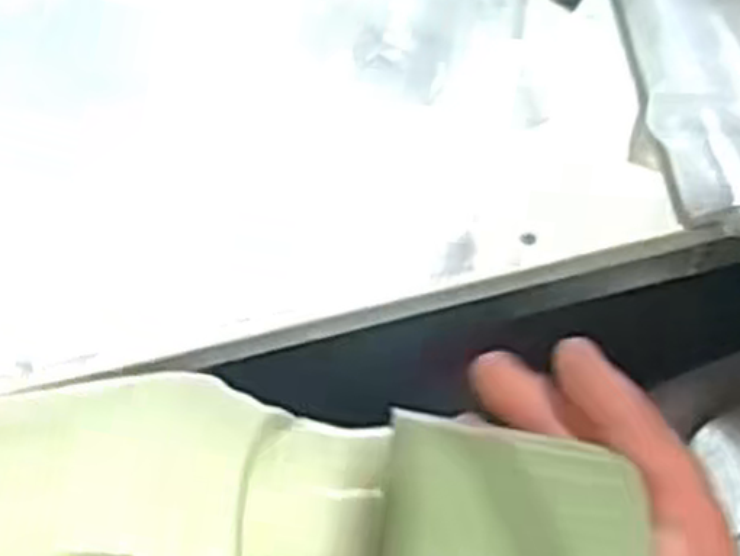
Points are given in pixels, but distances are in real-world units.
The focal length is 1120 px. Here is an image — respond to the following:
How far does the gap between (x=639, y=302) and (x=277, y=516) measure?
0.672 metres

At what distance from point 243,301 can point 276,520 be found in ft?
0.801

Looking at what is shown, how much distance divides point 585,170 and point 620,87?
5.2 centimetres

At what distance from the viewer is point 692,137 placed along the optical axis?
0.509 metres

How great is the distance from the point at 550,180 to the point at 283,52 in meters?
0.140

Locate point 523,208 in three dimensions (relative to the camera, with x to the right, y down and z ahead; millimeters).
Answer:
(71, -33, 527)

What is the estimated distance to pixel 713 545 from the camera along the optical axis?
0.295m

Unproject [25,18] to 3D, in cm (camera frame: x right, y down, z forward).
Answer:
(-16.9, -12.7, 53.0)

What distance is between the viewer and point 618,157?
1.777 feet

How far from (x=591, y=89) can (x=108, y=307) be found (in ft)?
0.848

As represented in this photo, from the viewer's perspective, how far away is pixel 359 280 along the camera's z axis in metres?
0.500

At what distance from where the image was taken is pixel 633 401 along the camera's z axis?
0.309 meters

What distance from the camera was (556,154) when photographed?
541mm

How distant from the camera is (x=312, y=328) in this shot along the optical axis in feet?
1.636

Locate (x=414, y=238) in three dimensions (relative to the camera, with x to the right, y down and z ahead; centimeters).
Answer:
(2.0, -1.8, 50.6)

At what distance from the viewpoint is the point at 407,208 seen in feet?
1.674

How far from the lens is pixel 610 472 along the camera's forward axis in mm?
276
